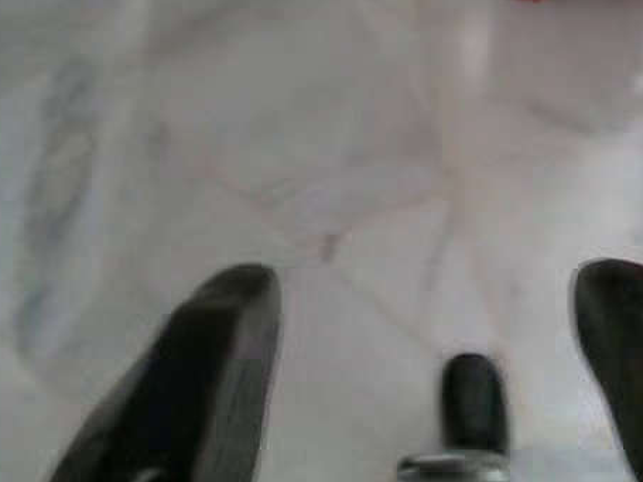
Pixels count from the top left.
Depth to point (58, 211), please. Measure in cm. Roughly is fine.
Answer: 79
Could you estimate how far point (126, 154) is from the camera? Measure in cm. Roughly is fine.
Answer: 80
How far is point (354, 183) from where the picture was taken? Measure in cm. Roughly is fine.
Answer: 72
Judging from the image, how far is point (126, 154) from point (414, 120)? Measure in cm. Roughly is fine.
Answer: 39
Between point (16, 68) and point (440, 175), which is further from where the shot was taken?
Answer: point (16, 68)
